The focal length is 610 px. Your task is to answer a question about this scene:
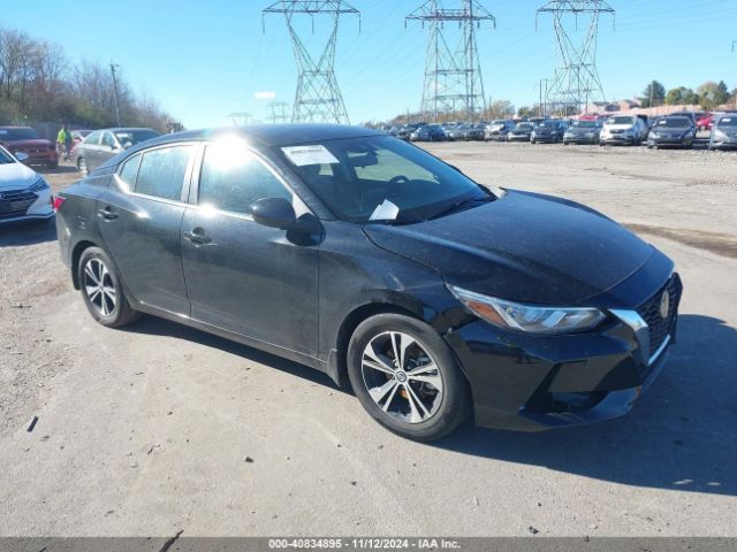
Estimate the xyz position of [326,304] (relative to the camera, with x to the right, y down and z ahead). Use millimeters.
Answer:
(-244, 164, 3551)

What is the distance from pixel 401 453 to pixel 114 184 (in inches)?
133

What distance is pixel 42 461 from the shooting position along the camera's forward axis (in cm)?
338

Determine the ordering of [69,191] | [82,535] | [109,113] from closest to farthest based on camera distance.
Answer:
[82,535], [69,191], [109,113]

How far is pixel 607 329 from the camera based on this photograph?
2.94 metres

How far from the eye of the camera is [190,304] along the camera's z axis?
14.5ft

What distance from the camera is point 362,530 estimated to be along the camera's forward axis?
272 centimetres

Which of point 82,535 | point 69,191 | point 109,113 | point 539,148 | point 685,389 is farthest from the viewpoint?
point 109,113

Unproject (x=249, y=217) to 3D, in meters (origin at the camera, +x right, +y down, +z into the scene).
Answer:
(-0.77, -0.38, 3.95)

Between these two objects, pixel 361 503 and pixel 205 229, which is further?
pixel 205 229

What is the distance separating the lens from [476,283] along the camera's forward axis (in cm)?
305

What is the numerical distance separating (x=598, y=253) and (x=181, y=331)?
3.44 m

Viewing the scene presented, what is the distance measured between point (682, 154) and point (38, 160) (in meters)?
26.1

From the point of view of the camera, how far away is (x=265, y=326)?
3.94 meters

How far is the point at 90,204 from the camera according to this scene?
5.16 m

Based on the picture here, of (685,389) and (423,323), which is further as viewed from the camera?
(685,389)

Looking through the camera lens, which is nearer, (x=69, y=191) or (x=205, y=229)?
(x=205, y=229)

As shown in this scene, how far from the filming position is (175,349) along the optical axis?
4.81 metres

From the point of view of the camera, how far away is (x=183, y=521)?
284 cm

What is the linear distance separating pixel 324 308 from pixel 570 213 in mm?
1800

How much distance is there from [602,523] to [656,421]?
0.99 metres

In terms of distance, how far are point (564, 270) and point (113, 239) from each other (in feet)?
11.6

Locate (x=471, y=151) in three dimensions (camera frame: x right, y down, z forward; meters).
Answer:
(5.68, -6.88, 33.69)
